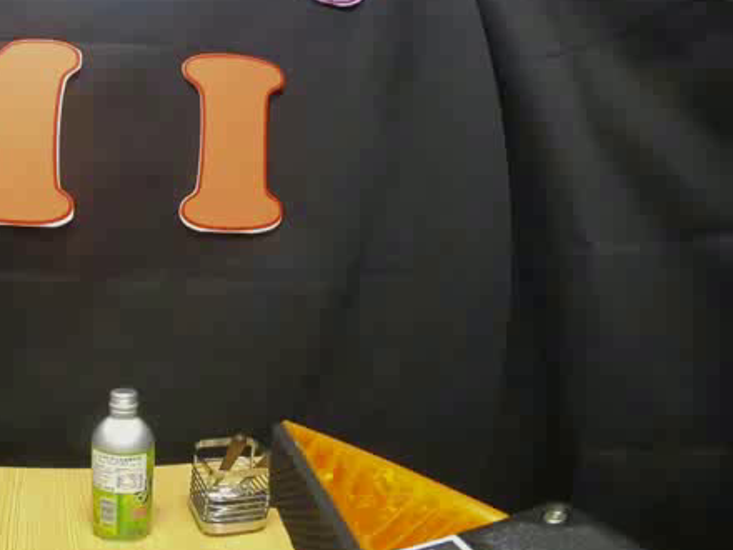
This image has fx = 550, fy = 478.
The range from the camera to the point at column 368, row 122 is 89 centimeters.
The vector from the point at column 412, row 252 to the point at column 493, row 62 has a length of 49 centimeters.
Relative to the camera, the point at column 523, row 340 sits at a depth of 104 centimeters.
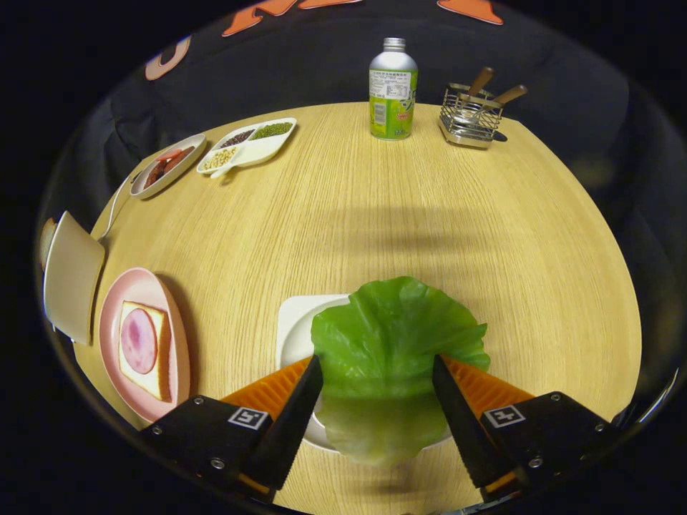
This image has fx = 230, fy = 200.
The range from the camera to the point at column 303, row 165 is 28 centimeters.
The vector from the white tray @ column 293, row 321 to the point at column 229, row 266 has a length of 10 centimeters.
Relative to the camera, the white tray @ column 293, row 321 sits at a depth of 16 centimeters.
